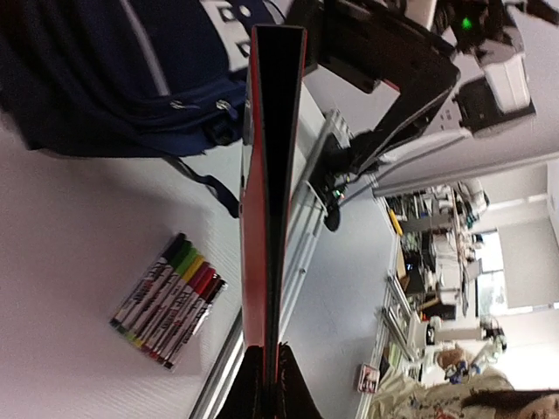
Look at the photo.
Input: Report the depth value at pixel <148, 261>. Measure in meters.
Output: 0.323 m
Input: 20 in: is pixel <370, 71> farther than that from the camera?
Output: No
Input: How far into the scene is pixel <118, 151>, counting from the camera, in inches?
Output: 10.9 in
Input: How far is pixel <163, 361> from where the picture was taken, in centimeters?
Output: 30.1 cm
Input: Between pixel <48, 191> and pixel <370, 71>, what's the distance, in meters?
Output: 0.314 m
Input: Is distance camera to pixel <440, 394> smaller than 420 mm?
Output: No
